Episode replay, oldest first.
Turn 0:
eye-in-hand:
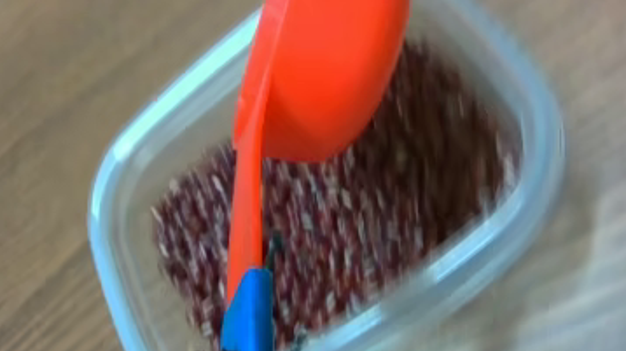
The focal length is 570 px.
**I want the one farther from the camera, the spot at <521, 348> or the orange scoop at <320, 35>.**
Of the spot at <521, 348> and the orange scoop at <320, 35>, the one sitting further away is the spot at <521, 348>.

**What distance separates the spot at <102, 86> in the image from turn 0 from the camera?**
Measured from the camera, the spot at <102, 86> in the image from turn 0 is 34.5 cm away.

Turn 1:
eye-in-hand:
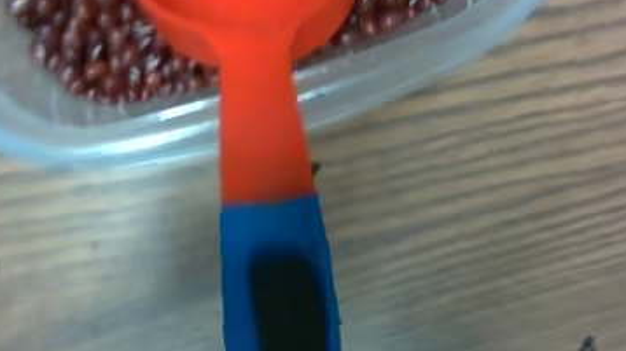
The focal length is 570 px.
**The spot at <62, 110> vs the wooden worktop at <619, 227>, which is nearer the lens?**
Of the spot at <62, 110> and the wooden worktop at <619, 227>, the one in front from the camera's view is the spot at <62, 110>.

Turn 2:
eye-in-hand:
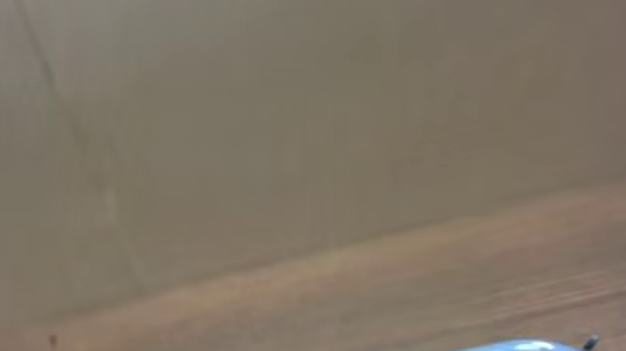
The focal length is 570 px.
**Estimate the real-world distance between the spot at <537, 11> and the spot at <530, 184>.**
The spot at <537, 11> and the spot at <530, 184> sit about 17.2 cm from each other.

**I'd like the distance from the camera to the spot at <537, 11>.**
Seen from the camera, the spot at <537, 11> lies at a depth of 52.8 cm.

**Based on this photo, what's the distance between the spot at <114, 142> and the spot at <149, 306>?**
Straight-line distance, the spot at <114, 142> to the spot at <149, 306>: 18.0 cm.

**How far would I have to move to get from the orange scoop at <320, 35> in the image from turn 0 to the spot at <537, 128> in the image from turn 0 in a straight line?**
The Euclidean distance from the orange scoop at <320, 35> in the image from turn 0 to the spot at <537, 128> in the image from turn 0 measures 7.2 cm.

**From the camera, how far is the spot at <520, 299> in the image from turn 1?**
The camera's distance to the spot at <520, 299> in the image from turn 1 comes out to 22.4 cm.

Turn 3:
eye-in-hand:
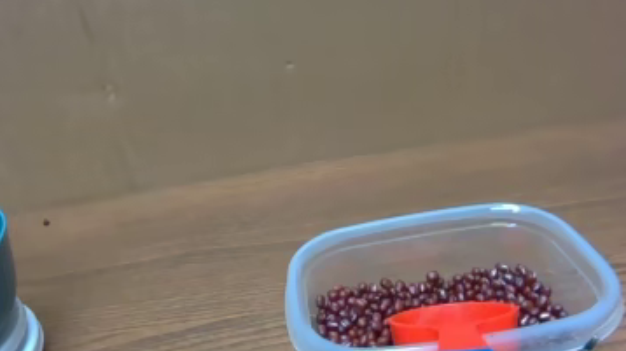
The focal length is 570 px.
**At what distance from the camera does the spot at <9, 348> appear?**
The z-distance from the camera to the spot at <9, 348> is 35.1 cm.

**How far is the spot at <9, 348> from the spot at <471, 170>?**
From the spot at <9, 348> to the spot at <471, 170> it is 42.7 cm.

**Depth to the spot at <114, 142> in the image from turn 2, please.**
Along the camera's viewing axis, the spot at <114, 142> in the image from turn 2 is 54.6 cm out.

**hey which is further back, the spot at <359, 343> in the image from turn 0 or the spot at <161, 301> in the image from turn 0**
Between the spot at <359, 343> in the image from turn 0 and the spot at <161, 301> in the image from turn 0, the one lying at greater depth is the spot at <161, 301> in the image from turn 0.

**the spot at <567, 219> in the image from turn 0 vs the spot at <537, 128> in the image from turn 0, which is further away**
Of the spot at <567, 219> in the image from turn 0 and the spot at <537, 128> in the image from turn 0, the camera is farther from the spot at <567, 219> in the image from turn 0.

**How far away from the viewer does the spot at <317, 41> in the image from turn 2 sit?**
Seen from the camera, the spot at <317, 41> in the image from turn 2 lies at a depth of 52.5 cm.

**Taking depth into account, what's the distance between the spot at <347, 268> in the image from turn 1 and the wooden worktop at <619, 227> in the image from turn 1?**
The real-world distance between the spot at <347, 268> in the image from turn 1 and the wooden worktop at <619, 227> in the image from turn 1 is approximately 10.4 cm.

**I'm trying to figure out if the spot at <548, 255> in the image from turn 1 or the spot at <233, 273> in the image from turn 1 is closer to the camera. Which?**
Of the spot at <548, 255> in the image from turn 1 and the spot at <233, 273> in the image from turn 1, the shallower in depth is the spot at <233, 273> in the image from turn 1.

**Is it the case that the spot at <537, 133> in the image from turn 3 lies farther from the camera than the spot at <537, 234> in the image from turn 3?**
yes

